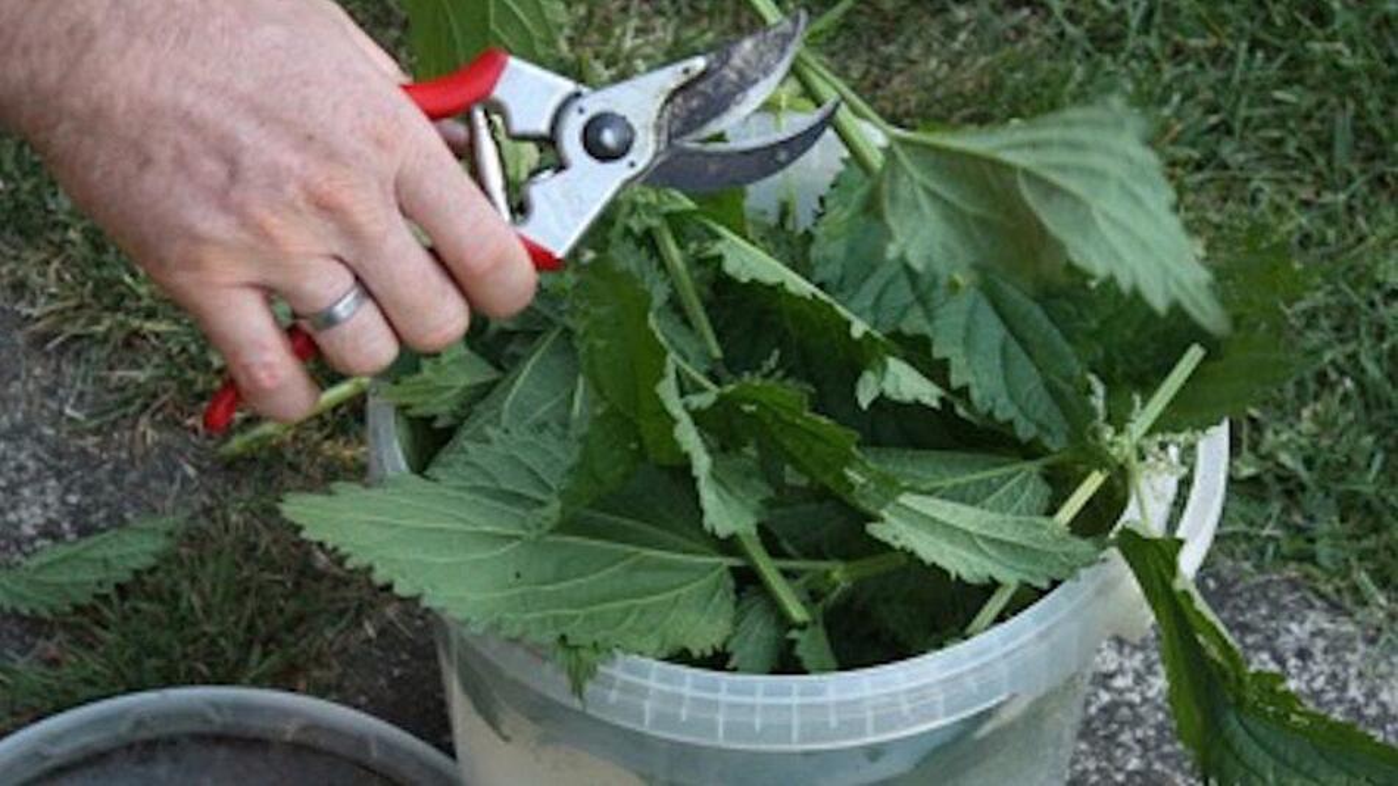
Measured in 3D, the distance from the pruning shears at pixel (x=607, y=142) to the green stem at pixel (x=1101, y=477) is 0.20 meters.
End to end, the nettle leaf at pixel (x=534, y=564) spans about 0.14 meters.
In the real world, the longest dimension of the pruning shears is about 0.20 meters.
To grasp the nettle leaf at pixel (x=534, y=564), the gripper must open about 0.06 meters.
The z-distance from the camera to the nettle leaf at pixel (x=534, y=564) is 1.22 meters.
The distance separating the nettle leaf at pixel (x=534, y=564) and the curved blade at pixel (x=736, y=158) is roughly 0.14 meters.
